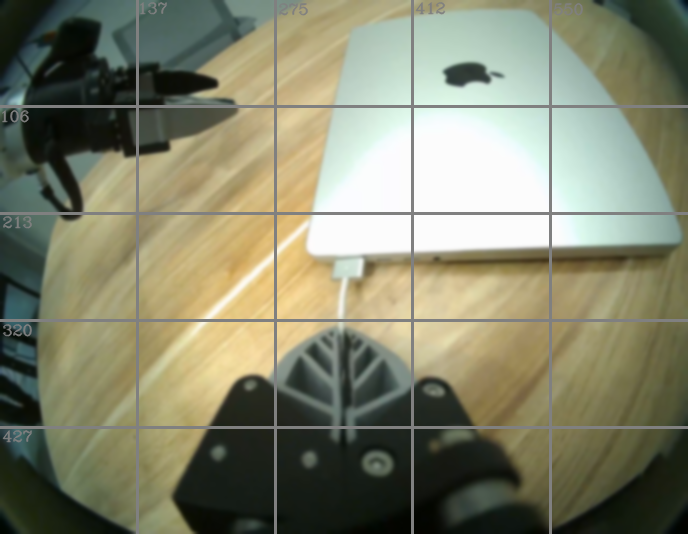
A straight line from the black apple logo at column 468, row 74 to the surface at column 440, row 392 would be 0.226 m long.
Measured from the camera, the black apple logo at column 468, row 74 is 0.182 m away.
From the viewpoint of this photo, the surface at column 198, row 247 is 0.209 m away.
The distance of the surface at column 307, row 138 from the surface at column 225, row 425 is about 0.225 m.
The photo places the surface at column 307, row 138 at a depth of 0.227 m.
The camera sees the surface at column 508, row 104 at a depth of 0.157 m.
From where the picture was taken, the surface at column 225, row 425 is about 0.060 m away.
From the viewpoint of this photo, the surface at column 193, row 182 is 0.255 m away.
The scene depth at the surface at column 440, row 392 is 0.072 m.
